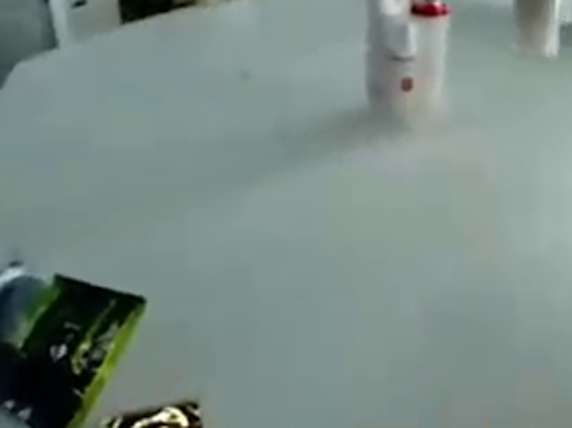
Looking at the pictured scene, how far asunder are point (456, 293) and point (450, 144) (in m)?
0.20

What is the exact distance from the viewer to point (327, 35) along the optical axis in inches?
28.80

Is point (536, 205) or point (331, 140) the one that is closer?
point (536, 205)

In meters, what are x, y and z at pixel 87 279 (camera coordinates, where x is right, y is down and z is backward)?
(-0.156, 0.048, -0.313)

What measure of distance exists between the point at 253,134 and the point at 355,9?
0.60 meters

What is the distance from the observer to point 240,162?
0.42 meters

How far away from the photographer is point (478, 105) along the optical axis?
494 mm

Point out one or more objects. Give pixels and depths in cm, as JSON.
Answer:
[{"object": "white bench", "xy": [279, 275], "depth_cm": 30.2}, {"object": "red-capped pump bottle", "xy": [427, 50], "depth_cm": 42.5}, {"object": "dark green packet", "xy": [48, 351], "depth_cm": 25.9}]

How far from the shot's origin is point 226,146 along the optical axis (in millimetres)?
443

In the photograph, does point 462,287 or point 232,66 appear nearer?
point 462,287

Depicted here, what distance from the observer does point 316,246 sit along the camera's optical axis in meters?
0.32

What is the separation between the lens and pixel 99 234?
1.157 ft

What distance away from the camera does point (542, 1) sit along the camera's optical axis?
0.720 feet

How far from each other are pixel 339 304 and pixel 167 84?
0.46m

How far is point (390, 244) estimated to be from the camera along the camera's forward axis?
31.7 centimetres

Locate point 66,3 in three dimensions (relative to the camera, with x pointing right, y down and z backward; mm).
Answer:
(-1146, -1100, -1855)

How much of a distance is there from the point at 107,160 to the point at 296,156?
0.680 ft

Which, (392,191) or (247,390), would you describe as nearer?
(247,390)
